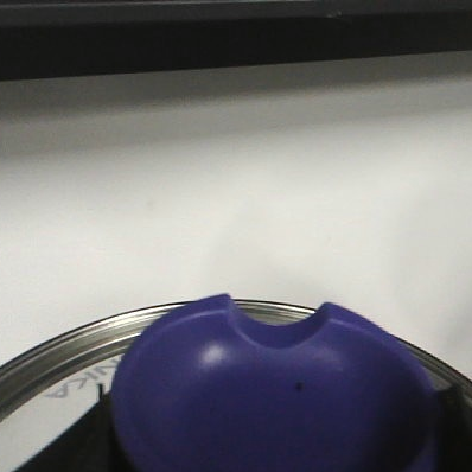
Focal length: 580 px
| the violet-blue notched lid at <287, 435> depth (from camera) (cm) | 11.1 |
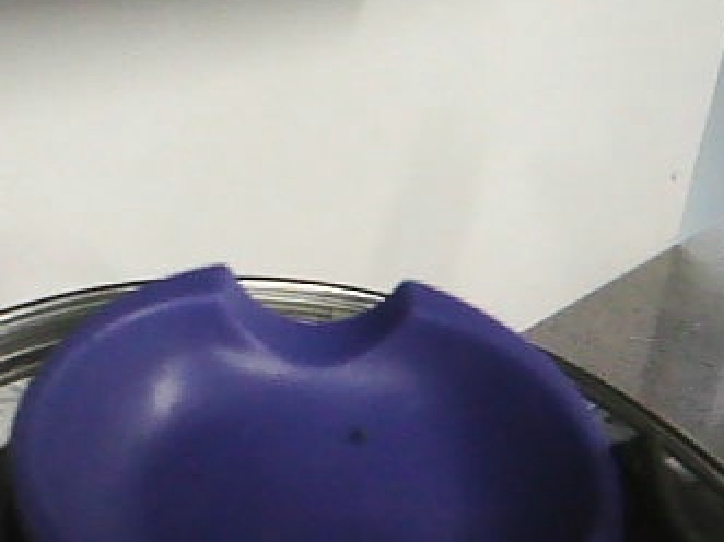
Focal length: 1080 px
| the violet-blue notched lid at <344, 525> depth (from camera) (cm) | 11.1 |
